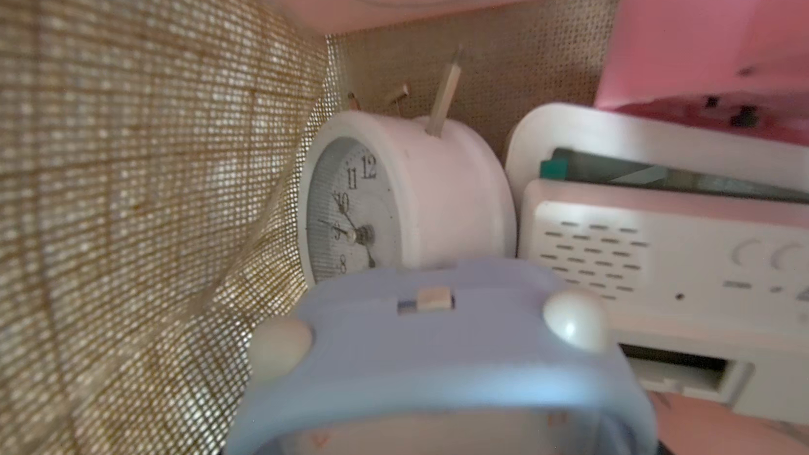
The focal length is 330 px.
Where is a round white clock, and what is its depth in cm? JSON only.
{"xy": [405, 199], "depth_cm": 8.7}
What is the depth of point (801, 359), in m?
0.088
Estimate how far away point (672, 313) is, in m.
0.096
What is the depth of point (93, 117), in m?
0.062
